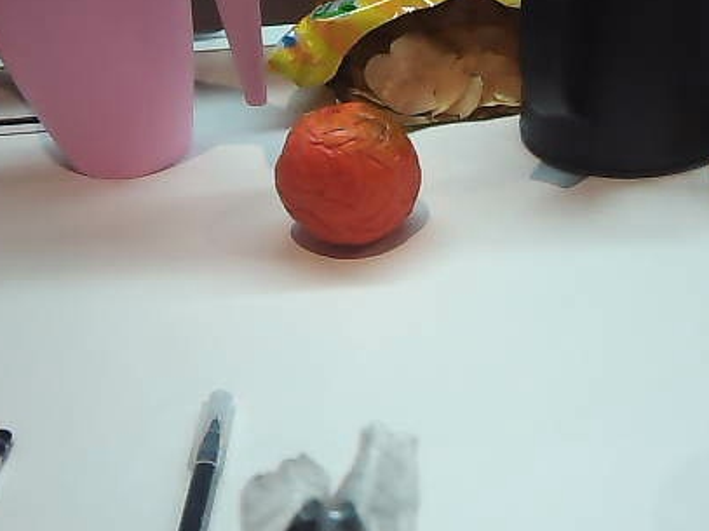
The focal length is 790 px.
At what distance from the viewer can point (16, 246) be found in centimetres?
46.2

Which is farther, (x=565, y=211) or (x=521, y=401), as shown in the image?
(x=565, y=211)

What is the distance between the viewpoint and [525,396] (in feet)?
1.020

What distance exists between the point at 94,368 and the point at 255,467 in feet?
0.336

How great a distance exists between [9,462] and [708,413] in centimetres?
26.5

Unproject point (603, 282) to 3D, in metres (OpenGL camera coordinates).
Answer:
(0.115, -0.008, -0.361)

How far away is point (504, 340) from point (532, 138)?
0.176m

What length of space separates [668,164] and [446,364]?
0.192 metres

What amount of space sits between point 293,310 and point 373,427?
8.6 cm

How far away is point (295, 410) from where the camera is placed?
0.322m

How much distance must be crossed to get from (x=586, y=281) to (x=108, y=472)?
0.218m

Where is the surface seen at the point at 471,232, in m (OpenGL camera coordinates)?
(0.061, 0.017, -0.411)

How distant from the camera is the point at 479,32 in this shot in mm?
539

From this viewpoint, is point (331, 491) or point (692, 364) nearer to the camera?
point (331, 491)

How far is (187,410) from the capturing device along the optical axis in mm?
332

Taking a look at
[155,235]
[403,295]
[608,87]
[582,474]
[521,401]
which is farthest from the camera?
[155,235]

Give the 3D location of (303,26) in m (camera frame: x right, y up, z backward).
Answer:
(-0.035, 0.163, -0.533)

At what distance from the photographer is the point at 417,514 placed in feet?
0.900

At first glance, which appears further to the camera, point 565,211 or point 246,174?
point 246,174

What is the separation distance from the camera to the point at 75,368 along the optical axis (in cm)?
36.4

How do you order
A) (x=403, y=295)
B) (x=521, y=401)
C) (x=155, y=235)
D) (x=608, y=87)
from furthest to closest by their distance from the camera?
(x=155, y=235)
(x=608, y=87)
(x=403, y=295)
(x=521, y=401)

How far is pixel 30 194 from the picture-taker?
51.4cm

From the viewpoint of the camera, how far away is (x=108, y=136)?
0.496 m
